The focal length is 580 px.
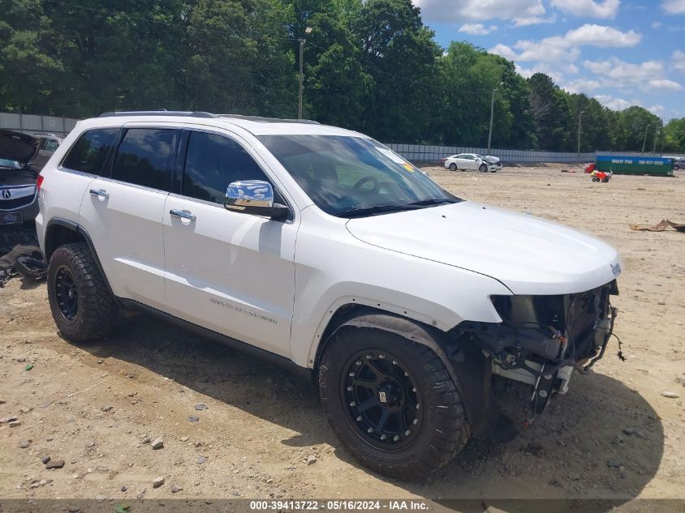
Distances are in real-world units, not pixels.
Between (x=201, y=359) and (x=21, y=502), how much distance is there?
198 centimetres

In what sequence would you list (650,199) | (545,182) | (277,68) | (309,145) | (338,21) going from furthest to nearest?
(338,21)
(277,68)
(545,182)
(650,199)
(309,145)

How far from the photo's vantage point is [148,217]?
435 centimetres

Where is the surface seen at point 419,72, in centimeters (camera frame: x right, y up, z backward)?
(921, 2212, -7006)

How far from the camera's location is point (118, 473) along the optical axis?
3.33 metres

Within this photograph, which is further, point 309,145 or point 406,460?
point 309,145

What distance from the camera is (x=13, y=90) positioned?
35.3 m

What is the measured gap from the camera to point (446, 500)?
10.2 ft

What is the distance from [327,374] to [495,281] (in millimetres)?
1128

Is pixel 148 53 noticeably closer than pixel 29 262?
No

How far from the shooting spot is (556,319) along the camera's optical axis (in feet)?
10.3

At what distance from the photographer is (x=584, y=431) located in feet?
12.5

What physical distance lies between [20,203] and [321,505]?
679cm

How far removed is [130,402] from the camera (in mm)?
4173

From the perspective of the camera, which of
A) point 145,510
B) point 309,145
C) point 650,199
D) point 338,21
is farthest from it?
point 338,21

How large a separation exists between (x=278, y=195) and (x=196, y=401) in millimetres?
1650

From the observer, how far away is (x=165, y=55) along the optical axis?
39445 mm

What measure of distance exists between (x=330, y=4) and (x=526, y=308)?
67.5 meters

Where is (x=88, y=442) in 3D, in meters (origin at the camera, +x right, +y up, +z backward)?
(-1.59, -1.16, -3.64)

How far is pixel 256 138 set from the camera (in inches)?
155

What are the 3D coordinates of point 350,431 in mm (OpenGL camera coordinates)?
(44, -1005, -3346)

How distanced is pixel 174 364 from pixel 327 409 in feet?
6.31
